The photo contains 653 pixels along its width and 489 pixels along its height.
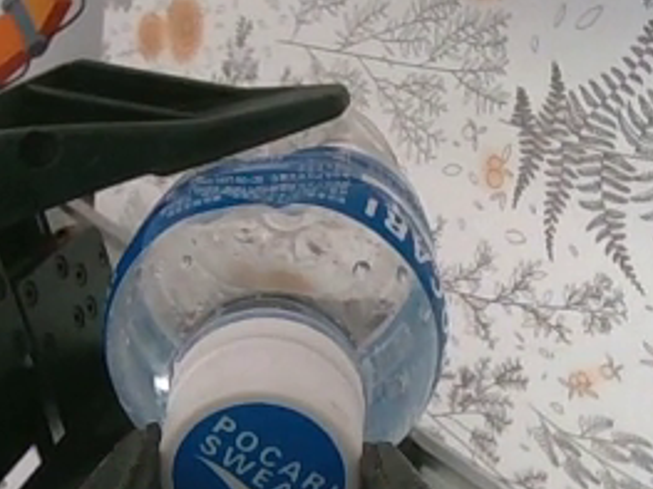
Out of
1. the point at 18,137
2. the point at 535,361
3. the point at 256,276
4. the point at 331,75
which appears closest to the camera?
the point at 256,276

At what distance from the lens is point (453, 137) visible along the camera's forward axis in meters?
0.44

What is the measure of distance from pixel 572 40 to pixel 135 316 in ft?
0.87

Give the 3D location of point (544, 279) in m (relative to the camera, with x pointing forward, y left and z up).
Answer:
(0.410, -0.090, -0.015)

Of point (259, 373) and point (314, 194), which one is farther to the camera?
point (314, 194)

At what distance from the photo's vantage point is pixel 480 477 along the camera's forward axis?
1.467ft

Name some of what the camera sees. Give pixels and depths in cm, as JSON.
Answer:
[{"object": "cap", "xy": [261, 453], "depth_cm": 13.3}]

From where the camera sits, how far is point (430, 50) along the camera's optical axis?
446 millimetres

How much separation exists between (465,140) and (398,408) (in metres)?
0.28

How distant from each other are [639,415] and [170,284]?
0.868 ft

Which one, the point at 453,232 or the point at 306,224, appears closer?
the point at 306,224

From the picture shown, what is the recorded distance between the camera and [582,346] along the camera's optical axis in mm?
398

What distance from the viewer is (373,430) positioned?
17.4cm

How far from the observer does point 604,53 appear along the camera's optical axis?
379 mm

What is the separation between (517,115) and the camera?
0.41m

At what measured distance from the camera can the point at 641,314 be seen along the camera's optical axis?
1.234 ft

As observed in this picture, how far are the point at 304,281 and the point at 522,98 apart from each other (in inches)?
10.51

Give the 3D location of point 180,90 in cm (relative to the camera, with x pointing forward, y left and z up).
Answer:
(25.3, 3.8, 3.9)
